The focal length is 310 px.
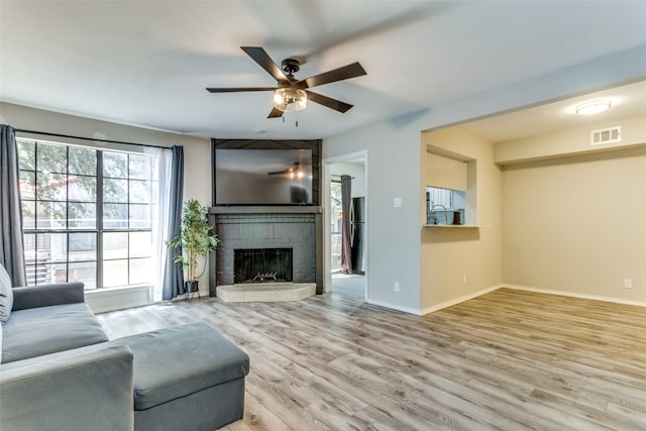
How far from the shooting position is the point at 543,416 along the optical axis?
1963 millimetres

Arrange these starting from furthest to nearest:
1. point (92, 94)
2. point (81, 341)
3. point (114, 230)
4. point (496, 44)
1. point (114, 230)
2. point (92, 94)
3. point (496, 44)
4. point (81, 341)

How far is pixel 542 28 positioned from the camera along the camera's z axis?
2256mm

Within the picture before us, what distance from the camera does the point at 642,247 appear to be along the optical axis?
14.8 ft

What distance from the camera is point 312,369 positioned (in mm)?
2568

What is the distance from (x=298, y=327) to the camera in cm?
360

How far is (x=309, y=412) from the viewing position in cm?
201

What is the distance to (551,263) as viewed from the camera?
5.30 meters

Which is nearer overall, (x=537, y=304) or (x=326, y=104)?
(x=326, y=104)

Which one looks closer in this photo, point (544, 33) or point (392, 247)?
point (544, 33)

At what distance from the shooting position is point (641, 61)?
247 cm

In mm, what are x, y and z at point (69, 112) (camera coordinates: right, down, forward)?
(-3262, -1323, 4000)

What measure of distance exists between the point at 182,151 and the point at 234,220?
4.47 ft

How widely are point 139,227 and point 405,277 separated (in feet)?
13.0

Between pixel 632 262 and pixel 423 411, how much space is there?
4.69m

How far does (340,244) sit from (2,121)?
5.97m

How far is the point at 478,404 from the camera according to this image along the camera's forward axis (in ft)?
6.85

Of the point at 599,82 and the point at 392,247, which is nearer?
the point at 599,82

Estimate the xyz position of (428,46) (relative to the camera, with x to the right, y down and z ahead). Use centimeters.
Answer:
(84, -135, 248)

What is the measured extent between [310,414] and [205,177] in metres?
4.25

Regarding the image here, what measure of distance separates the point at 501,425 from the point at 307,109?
11.6 ft

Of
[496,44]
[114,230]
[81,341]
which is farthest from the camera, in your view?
[114,230]

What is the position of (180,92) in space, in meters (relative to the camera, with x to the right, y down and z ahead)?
(-1.54, -1.33, 3.36)
